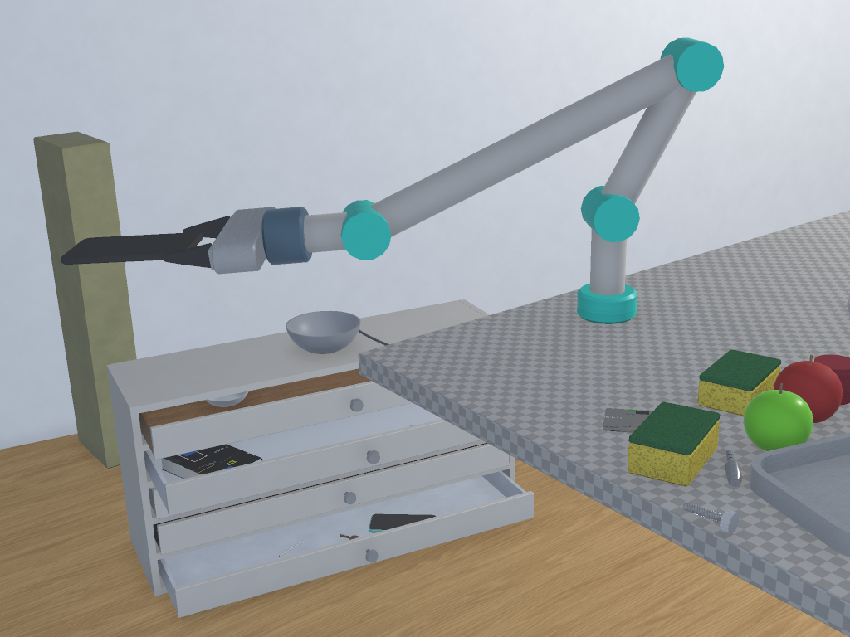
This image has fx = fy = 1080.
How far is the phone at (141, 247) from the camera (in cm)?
138.4
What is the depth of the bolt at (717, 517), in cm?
89.4
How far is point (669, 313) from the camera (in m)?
1.43
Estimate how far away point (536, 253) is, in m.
3.50
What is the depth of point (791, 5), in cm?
364.9
